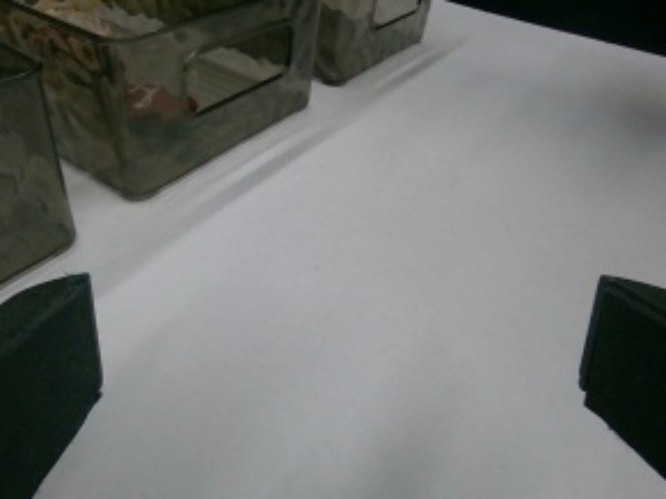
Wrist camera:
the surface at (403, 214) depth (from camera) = 25.7 cm
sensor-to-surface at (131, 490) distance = 13.8 cm
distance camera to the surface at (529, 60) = 44.8 cm
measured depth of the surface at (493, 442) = 16.9 cm
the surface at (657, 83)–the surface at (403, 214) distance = 33.0 cm
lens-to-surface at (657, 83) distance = 44.6 cm
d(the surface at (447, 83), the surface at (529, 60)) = 10.9 cm
